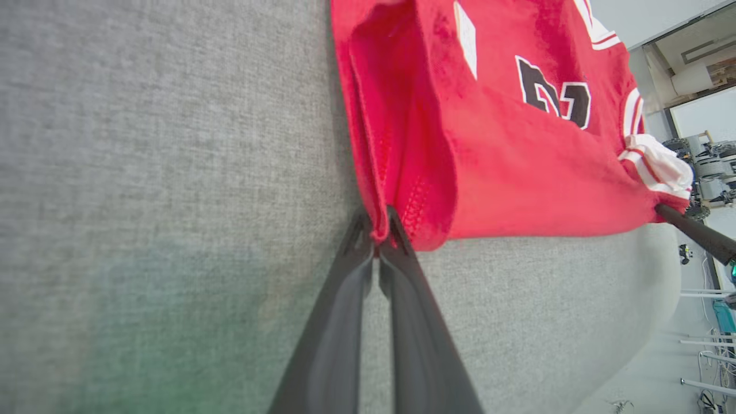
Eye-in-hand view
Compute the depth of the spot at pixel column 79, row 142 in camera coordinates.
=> about 67 mm
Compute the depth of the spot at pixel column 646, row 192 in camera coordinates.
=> about 266 mm
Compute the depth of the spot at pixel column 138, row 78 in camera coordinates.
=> about 76 mm
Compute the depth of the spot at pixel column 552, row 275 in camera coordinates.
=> about 176 mm
